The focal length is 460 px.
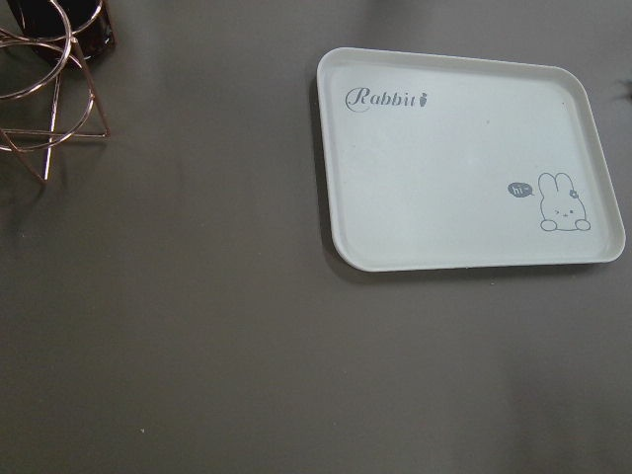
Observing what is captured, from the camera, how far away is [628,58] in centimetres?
55.8

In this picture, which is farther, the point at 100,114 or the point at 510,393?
the point at 510,393

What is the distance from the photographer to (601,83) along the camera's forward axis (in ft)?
1.753

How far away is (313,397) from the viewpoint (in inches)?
14.13

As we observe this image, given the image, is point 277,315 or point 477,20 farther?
point 477,20

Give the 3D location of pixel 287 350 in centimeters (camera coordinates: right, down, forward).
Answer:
(-2.3, 8.8, 36.5)

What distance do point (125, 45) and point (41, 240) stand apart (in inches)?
7.34

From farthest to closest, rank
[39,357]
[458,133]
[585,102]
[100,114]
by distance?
[585,102], [458,133], [100,114], [39,357]

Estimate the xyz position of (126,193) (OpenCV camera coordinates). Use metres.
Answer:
(-0.153, -0.038, 0.370)

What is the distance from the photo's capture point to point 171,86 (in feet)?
1.328

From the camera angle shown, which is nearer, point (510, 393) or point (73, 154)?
point (73, 154)

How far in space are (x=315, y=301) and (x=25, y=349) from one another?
8.43 inches

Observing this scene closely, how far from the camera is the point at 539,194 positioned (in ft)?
1.530

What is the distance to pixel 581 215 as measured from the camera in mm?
471

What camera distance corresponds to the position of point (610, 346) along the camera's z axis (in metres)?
0.437

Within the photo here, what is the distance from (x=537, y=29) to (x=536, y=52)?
1.38 inches

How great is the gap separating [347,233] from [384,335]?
0.304 feet

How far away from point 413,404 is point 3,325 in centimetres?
31.4

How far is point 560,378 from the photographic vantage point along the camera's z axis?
1.360ft

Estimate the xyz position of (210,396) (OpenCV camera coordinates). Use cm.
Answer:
(-7.9, 11.7, 34.2)

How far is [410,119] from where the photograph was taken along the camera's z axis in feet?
1.489

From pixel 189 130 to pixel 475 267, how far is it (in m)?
0.285

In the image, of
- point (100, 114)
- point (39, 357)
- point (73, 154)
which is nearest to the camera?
point (39, 357)
